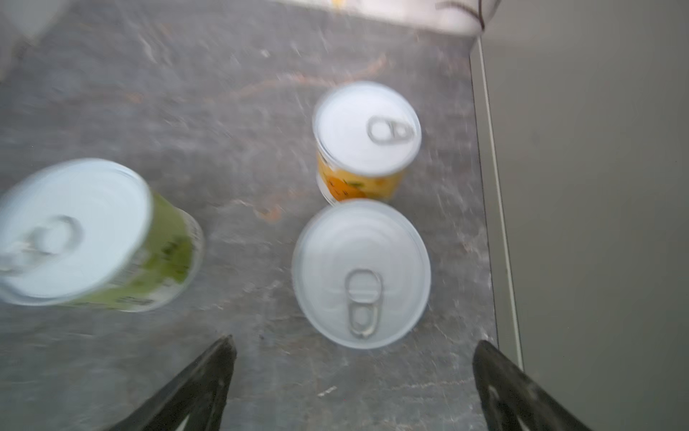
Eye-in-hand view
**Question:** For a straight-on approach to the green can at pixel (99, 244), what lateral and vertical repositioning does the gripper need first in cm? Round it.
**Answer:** Left by 13 cm, up by 2 cm.

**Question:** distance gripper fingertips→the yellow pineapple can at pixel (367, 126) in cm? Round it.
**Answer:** 13 cm.

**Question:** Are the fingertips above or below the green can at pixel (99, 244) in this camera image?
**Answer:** Below.

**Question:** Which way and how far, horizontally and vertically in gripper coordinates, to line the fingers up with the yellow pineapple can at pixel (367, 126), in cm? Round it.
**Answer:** Right by 1 cm, up by 6 cm.

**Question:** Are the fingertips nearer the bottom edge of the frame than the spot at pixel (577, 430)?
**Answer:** No.

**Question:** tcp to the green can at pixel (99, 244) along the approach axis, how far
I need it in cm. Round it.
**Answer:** 5 cm.

